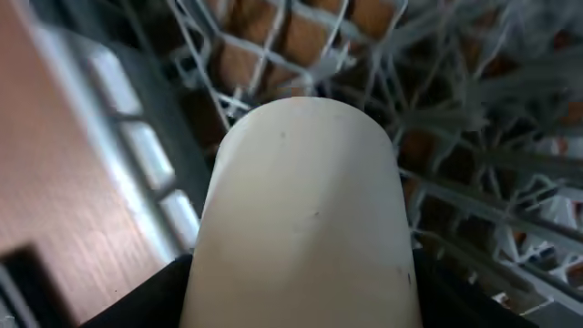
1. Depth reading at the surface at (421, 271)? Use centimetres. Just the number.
7.4
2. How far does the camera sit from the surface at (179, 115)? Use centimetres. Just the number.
19.2
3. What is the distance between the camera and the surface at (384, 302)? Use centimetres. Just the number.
6.7
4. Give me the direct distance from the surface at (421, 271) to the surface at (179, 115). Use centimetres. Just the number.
16.9
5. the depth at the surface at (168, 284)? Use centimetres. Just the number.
7.4
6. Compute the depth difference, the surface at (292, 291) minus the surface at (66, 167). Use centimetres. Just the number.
-15.5
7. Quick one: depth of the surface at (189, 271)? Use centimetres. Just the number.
8.6
